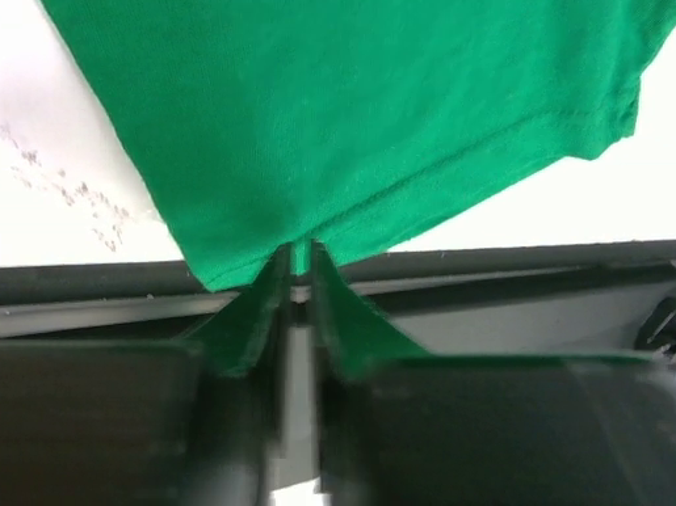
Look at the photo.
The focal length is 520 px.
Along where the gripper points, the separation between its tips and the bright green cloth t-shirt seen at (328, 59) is 3 centimeters.
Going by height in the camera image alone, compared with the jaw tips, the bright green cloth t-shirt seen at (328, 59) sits higher.
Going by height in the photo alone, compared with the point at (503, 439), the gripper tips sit higher.
